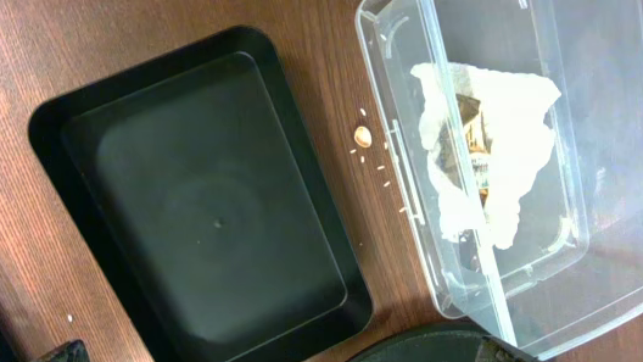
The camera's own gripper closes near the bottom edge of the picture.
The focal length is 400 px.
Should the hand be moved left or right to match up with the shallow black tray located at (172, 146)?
Should be left.
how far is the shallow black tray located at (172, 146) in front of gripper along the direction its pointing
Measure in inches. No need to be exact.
About 10in.
